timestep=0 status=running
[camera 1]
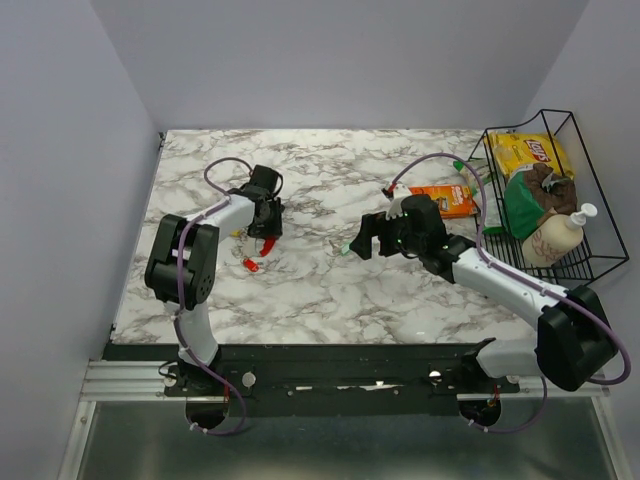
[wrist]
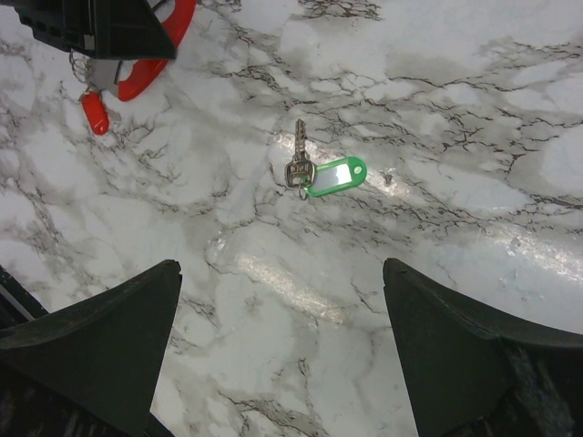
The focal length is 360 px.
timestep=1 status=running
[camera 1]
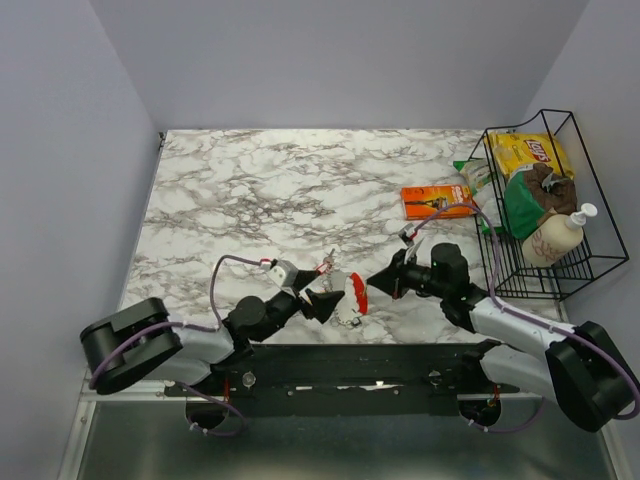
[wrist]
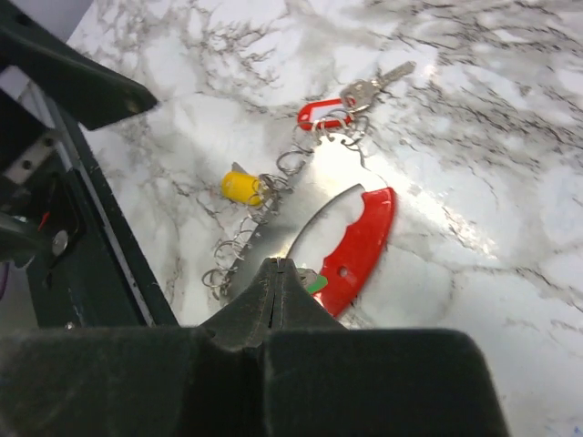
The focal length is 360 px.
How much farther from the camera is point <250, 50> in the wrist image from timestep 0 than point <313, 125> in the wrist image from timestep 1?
4.1 cm.
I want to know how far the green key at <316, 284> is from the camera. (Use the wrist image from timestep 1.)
22.6 cm.
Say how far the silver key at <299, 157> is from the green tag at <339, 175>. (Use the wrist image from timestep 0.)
3.5 cm.
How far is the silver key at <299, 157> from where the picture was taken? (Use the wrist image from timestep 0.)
27.6 cm.
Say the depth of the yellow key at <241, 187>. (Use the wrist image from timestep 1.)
28.0 cm.
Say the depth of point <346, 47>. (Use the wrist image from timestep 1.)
27.0 cm.
